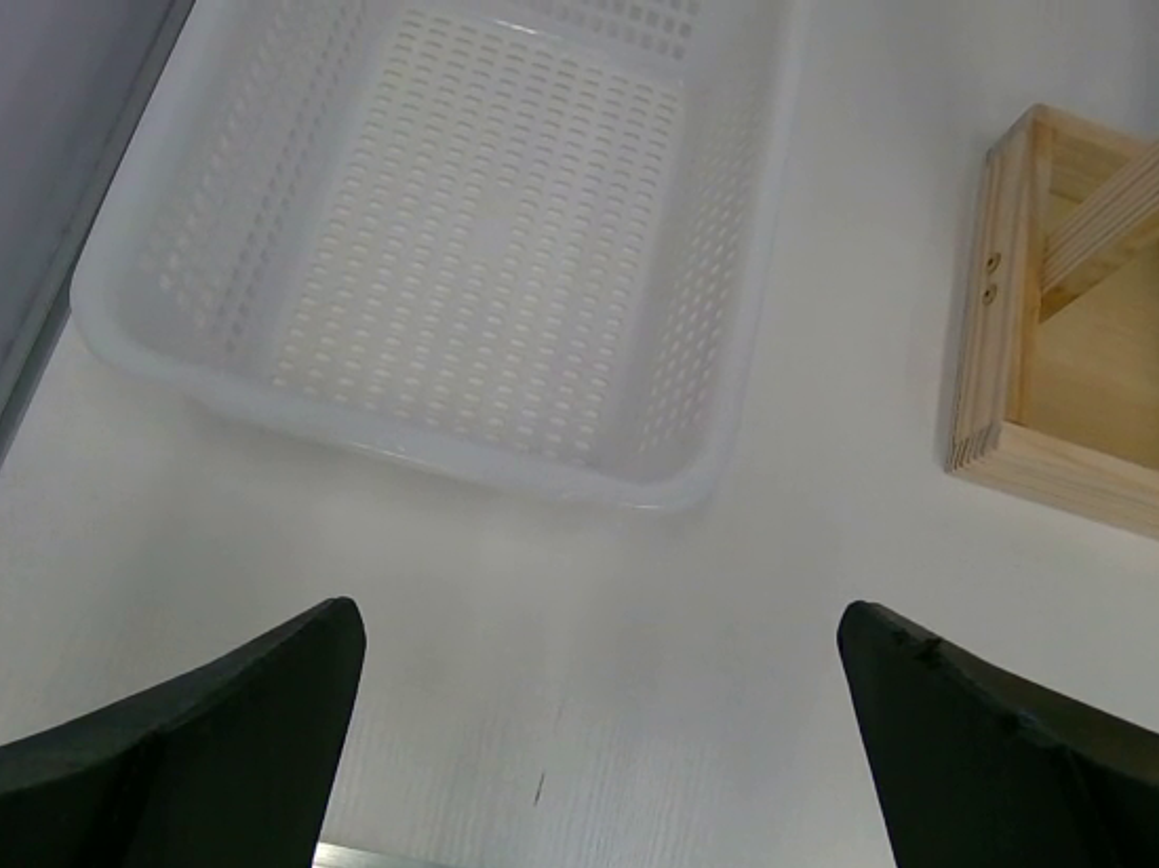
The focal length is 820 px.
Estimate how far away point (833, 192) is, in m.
0.514
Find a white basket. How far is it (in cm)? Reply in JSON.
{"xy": [454, 237], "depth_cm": 45.2}
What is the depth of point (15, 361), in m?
0.408
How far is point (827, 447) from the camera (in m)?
0.467
